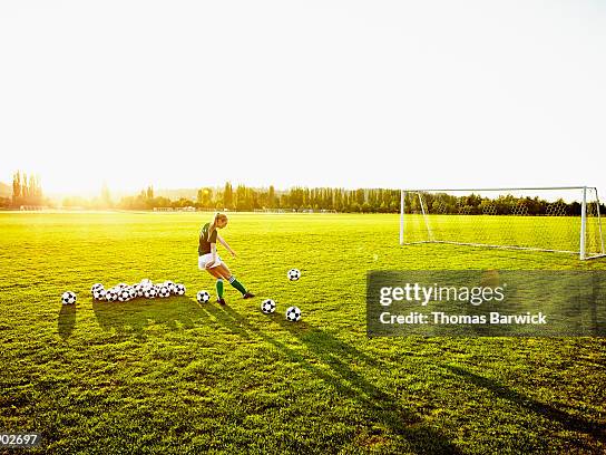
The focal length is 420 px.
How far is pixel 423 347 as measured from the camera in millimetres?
6630

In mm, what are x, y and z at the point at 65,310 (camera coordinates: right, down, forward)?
(-4965, 1736, 8855)

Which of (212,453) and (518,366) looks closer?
(212,453)

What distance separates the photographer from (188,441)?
13.6 feet

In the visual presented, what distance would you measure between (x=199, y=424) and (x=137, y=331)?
3.49 metres

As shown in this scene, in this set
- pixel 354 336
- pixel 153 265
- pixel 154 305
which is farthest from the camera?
pixel 153 265

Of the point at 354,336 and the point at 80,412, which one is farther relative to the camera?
the point at 354,336

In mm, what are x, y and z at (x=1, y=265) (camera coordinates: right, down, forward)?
(-10599, 1358, 14933)

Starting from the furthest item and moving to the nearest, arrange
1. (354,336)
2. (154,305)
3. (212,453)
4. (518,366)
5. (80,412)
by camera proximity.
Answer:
1. (154,305)
2. (354,336)
3. (518,366)
4. (80,412)
5. (212,453)

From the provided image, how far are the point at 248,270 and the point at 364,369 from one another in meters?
8.71

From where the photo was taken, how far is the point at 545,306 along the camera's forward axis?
9314 millimetres

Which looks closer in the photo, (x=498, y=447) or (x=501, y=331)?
(x=498, y=447)

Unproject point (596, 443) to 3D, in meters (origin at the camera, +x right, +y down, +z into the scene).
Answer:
(2.83, 2.08, 4.07)

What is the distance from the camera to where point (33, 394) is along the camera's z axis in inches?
199

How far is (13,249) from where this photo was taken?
19.9 meters

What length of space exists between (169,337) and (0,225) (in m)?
40.2

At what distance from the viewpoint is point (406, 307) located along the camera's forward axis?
9.31m

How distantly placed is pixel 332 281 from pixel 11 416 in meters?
8.51

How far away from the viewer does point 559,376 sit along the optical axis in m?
5.59

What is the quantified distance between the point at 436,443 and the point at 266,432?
165cm

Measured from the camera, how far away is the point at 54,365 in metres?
5.91

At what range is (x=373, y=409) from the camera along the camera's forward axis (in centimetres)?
466

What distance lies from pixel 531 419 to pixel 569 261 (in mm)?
14446
